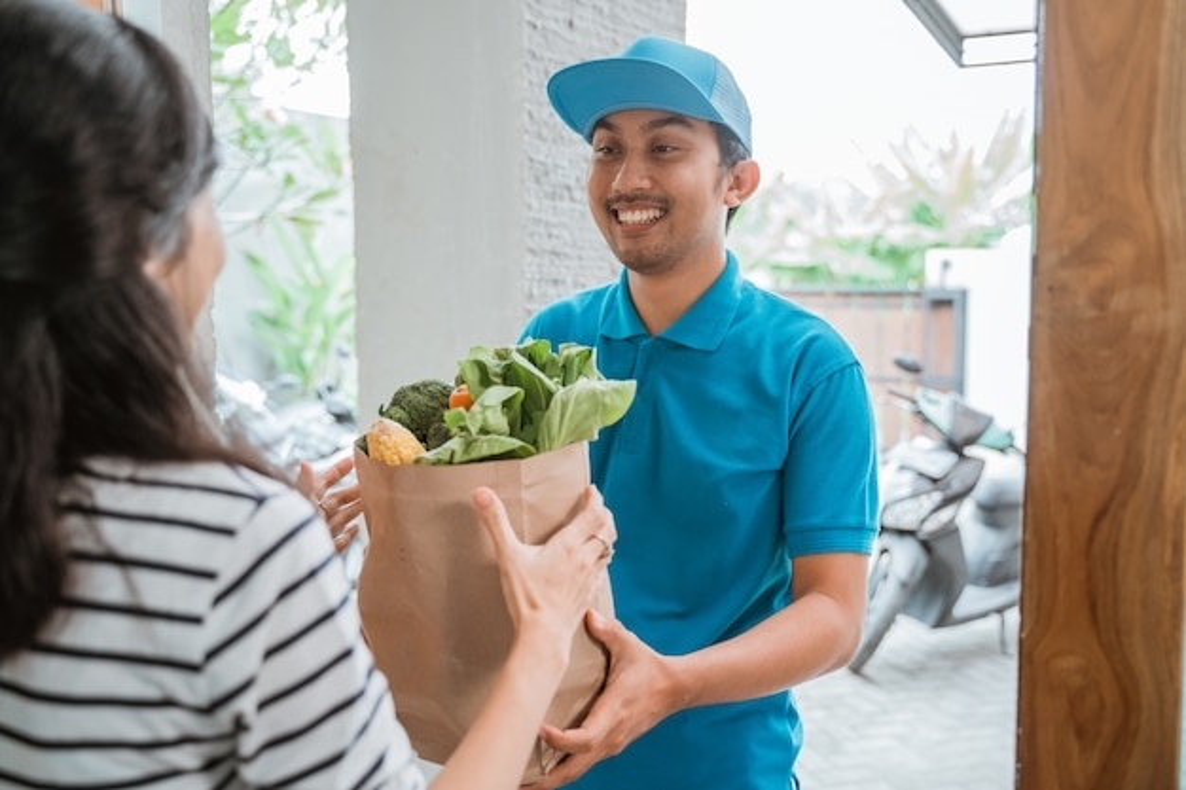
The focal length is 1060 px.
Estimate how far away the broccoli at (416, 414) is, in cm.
116.8
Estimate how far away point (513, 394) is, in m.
1.107
